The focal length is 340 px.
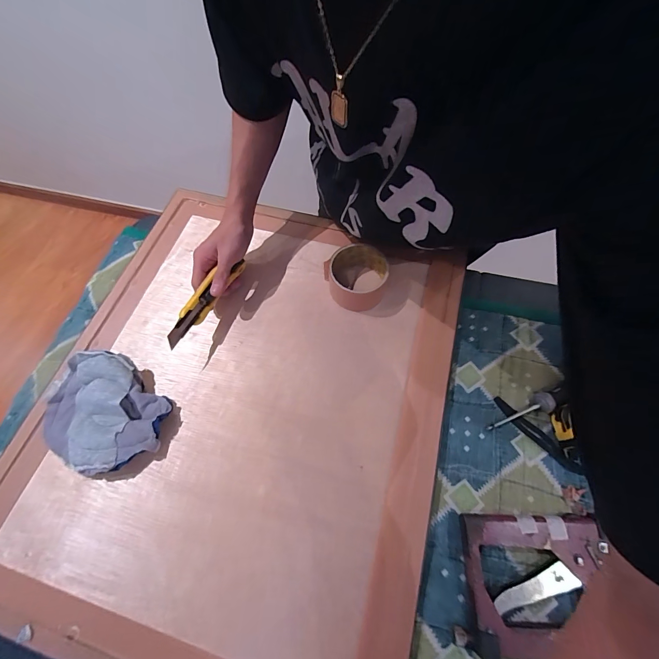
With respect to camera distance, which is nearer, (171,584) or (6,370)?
(171,584)

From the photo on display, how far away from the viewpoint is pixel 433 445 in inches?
15.81

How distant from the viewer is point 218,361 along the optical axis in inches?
18.10

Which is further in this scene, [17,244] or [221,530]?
[17,244]

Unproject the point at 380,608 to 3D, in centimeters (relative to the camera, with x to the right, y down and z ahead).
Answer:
(5.1, 27.8, 33.5)

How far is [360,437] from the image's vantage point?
41.3 cm

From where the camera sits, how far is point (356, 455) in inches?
15.89

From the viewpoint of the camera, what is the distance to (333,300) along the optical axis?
0.498 m

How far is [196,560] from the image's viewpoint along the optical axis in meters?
0.356

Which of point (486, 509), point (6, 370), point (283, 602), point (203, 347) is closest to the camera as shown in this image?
point (283, 602)

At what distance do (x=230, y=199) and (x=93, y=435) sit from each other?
1.112 feet

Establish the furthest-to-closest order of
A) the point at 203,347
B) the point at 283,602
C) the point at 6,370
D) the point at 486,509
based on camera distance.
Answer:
the point at 6,370 → the point at 203,347 → the point at 486,509 → the point at 283,602

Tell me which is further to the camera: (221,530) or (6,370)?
(6,370)

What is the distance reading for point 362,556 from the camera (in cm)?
35.6

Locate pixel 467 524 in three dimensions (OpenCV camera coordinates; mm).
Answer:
(147, 209, 359)

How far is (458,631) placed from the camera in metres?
0.322

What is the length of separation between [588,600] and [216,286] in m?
0.442

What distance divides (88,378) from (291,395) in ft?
0.830

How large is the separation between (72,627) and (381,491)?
341 mm

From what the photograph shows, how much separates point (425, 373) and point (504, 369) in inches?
4.45

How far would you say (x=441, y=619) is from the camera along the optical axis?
338mm

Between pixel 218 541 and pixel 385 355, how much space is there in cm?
29.2

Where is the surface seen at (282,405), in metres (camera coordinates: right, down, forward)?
(-0.061, 0.098, 0.432)
